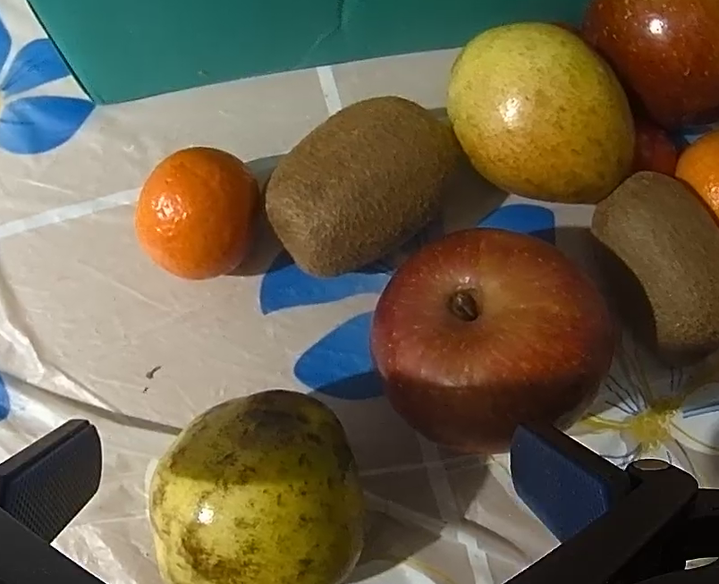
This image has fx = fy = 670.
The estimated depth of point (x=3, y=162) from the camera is 24.7cm.
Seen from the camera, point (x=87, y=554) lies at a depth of 20.2cm.
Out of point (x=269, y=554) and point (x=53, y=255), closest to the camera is point (x=269, y=554).
